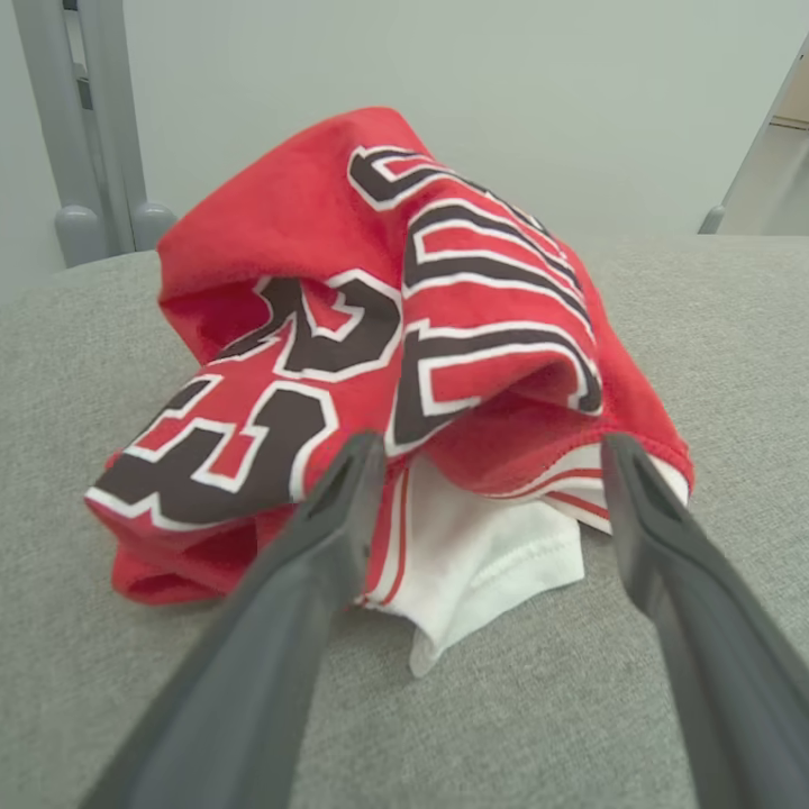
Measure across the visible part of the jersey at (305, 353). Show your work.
Real size ~ 15.5 cm
Endpoints: (210, 194), (471, 630)
Apparent size = sqrt((471 - 210)**2 + (630 - 194)**2) = 508 px
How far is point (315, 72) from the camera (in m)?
0.56
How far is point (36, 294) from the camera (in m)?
0.29
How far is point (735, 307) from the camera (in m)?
0.37
